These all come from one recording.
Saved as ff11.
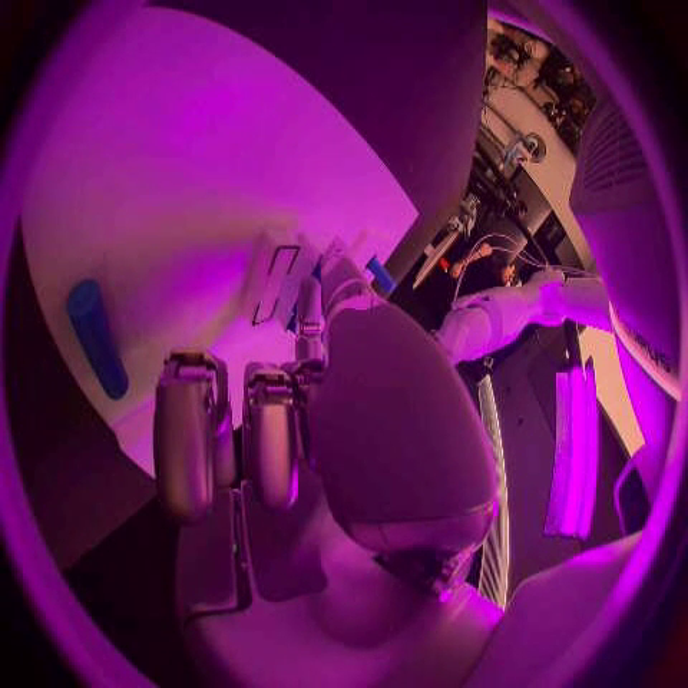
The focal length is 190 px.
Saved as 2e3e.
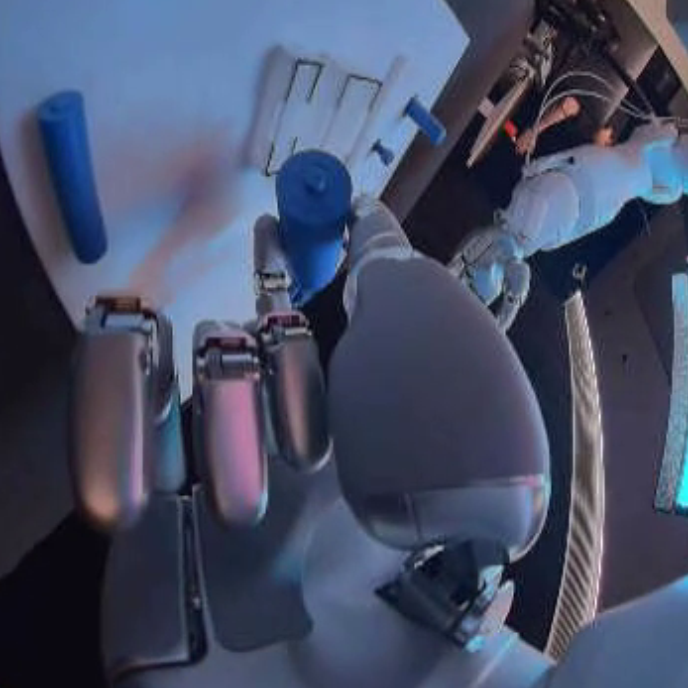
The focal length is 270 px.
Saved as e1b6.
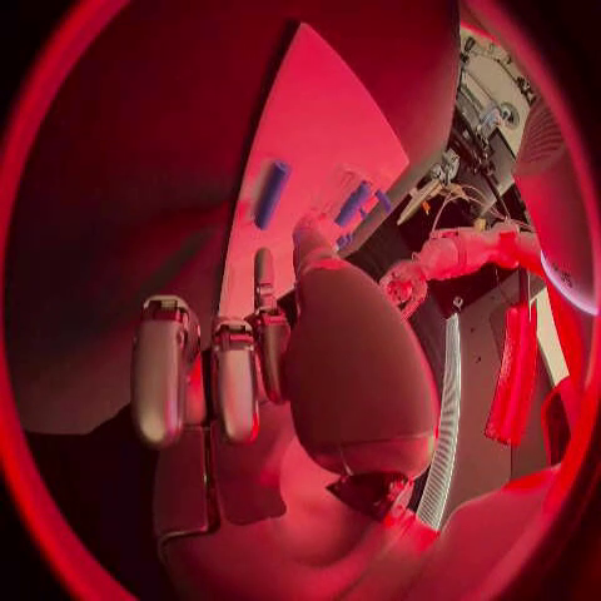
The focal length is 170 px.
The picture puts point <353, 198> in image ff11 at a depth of 14 cm.
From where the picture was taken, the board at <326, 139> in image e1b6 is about 12 cm away.
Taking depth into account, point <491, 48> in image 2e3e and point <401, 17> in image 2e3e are 32 cm apart.
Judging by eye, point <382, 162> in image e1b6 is 22 cm from the camera.
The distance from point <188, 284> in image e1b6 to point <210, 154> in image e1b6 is 11 cm.
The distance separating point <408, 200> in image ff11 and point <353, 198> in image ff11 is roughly 12 cm.
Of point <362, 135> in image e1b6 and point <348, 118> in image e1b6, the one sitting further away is point <362, 135> in image e1b6.
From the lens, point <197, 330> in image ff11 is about 11 cm away.
